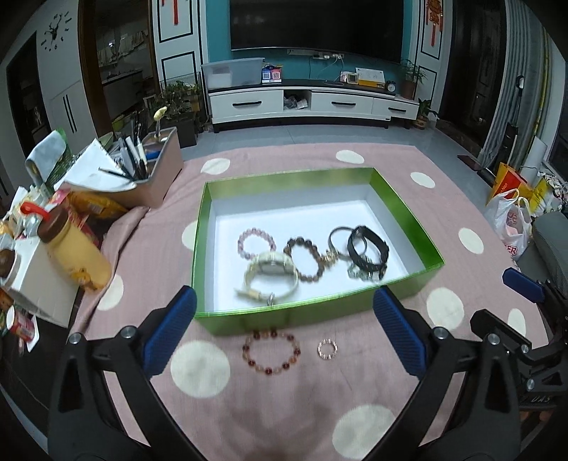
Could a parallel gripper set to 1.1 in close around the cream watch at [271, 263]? No.
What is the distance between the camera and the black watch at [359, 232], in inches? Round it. 12 in.
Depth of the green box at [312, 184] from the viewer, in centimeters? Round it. 34 cm.
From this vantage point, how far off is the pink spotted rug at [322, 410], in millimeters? 160 mm.
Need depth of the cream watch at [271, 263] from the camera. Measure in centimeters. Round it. 25 cm.
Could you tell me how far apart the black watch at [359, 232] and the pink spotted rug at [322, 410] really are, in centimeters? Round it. 24 cm.
